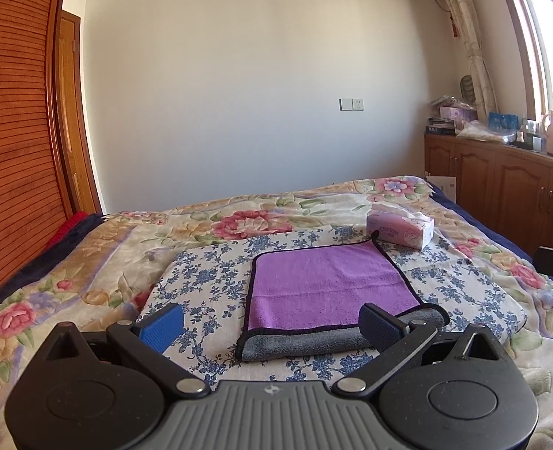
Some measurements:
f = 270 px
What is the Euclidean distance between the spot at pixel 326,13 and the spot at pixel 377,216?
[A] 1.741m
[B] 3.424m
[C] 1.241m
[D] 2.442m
[A] 1.741m
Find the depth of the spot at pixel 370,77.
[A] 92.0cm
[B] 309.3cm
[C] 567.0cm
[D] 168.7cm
[D] 168.7cm
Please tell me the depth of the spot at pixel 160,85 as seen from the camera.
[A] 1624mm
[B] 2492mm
[A] 1624mm
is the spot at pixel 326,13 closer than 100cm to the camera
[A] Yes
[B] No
[B] No
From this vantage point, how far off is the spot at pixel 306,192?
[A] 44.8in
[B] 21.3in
[A] 44.8in
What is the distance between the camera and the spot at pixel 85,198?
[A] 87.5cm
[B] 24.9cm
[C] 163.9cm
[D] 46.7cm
[C] 163.9cm
